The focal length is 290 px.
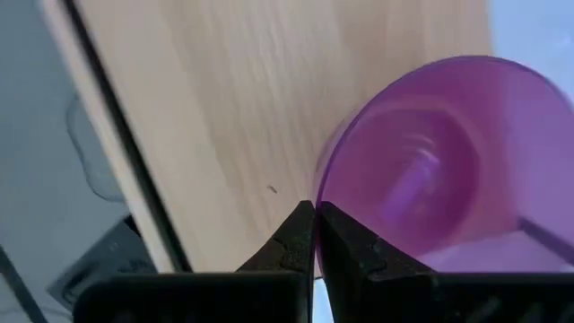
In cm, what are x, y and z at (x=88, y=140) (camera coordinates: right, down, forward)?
(-74.9, -8.9, 107.1)

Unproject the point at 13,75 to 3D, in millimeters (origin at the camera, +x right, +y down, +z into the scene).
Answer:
(-983, -316, 1026)

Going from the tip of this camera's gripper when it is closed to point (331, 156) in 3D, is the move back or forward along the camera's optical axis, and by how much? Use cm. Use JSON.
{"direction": "forward", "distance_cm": 3.9}

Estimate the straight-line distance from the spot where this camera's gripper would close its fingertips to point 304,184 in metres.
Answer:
0.049

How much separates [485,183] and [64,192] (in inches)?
54.78

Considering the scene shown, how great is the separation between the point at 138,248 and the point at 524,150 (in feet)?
1.920

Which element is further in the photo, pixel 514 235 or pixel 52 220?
pixel 52 220

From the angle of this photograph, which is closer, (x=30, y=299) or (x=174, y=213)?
(x=174, y=213)

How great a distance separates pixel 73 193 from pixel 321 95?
1315 mm

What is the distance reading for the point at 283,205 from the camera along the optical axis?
161 millimetres

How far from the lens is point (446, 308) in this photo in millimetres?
36

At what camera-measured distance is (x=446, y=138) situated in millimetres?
146

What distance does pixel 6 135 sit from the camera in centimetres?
108.0

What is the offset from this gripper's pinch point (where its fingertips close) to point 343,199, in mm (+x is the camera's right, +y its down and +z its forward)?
(18, -1, 41)

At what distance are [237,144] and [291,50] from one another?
0.055m

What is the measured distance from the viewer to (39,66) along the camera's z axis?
1.015 metres

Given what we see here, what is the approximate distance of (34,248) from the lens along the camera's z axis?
47.09 inches

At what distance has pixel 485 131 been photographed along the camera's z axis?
0.143m

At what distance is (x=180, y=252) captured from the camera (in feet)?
0.698

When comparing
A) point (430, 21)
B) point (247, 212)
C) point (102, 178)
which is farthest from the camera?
point (102, 178)

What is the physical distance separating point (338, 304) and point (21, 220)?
1.559 m

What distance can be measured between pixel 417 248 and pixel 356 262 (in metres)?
0.111

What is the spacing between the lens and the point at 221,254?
0.569ft

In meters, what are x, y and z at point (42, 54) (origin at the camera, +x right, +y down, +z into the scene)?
(-0.863, -0.385, 1.005)

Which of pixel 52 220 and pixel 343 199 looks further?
pixel 52 220

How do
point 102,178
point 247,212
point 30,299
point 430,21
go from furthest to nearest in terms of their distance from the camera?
point 30,299, point 102,178, point 247,212, point 430,21

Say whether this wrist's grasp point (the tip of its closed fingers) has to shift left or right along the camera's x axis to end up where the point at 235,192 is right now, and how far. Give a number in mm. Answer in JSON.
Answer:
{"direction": "left", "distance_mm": 40}
